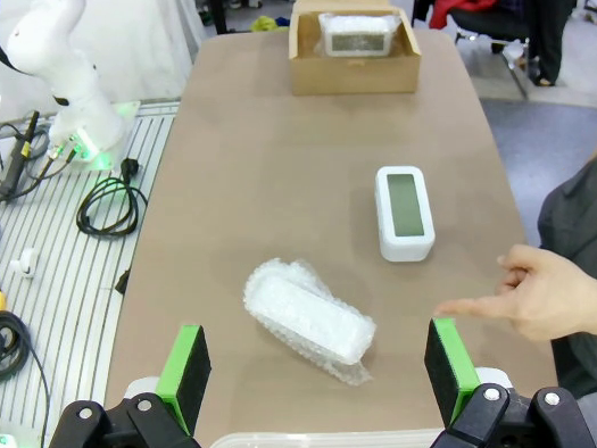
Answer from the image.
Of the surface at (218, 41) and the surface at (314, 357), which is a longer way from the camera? surface at (218, 41)
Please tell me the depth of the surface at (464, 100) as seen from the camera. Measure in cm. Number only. 74.7
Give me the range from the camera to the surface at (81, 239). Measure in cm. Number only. 78.9
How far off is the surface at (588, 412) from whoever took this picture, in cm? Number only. 115.1
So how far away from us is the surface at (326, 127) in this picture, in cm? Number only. 72.2
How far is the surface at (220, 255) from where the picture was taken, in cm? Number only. 59.3
